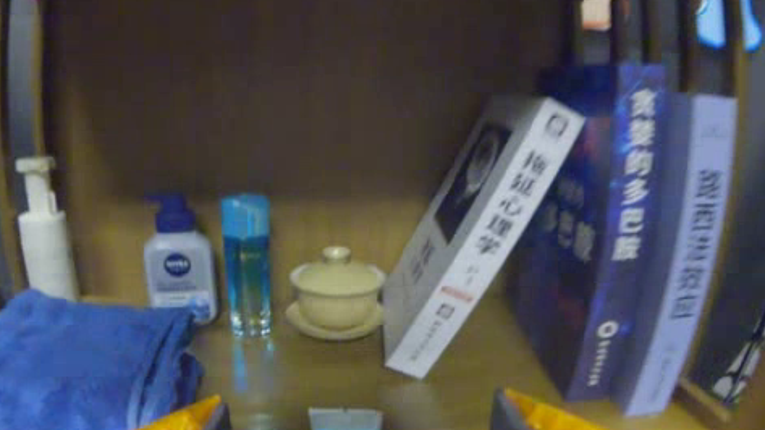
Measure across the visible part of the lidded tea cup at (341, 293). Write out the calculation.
Real size ~ 7.0 cm
Endpoints: (294, 292), (379, 295)
Size in pixels = sqrt((379 - 294)**2 + (295 - 292)**2) = 85 px
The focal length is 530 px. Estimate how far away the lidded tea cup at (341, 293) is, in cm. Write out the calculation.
Depth = focal length * real size / size in pixels = 530 * 7.0 / 85 = 43.6 cm
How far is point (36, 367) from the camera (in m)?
0.264
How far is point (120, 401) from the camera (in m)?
0.254
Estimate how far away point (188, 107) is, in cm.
47.5
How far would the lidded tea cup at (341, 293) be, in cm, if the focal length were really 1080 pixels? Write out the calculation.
Depth = focal length * real size / size in pixels = 1080 * 7.0 / 85 = 88.9 cm
